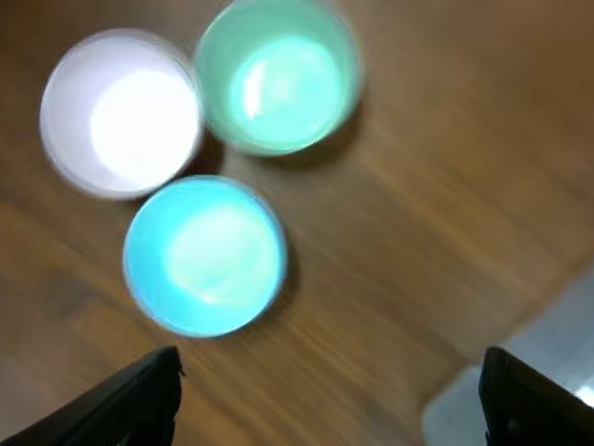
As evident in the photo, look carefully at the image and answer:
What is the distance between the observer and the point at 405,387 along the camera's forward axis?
34.4 cm

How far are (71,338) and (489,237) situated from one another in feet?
1.234

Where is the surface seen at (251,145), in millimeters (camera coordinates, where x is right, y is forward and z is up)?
(-37, 341, 65)

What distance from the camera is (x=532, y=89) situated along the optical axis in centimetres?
32.8

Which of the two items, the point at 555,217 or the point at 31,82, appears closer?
the point at 555,217

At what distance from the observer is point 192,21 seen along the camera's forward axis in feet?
1.157

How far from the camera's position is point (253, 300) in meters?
0.338

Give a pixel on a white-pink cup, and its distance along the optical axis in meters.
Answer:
(120,113), 0.355 meters

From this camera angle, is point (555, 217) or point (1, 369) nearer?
point (555, 217)

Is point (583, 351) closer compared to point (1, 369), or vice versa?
point (583, 351)

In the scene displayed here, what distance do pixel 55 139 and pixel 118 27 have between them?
110mm

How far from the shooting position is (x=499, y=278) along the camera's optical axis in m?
0.334

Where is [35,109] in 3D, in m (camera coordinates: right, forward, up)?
(-0.225, 0.366, 0.098)

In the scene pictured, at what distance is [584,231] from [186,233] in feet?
1.135

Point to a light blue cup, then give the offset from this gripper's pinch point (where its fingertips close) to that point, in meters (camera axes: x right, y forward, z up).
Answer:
(203, 253), offset (-0.087, 0.259, 0.008)

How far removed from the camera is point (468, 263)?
0.337 meters

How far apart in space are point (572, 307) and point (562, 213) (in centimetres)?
8.3

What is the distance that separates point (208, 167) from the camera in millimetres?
354

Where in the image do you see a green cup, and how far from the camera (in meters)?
[280,77], 0.345 meters

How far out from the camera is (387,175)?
13.43 inches
